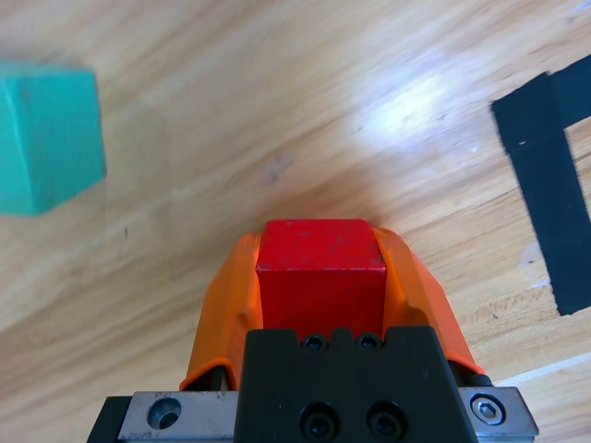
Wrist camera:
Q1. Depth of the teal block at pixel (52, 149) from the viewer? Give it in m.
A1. 0.110

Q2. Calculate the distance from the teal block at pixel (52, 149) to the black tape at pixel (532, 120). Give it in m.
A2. 0.159

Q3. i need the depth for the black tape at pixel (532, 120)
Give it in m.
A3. 0.127

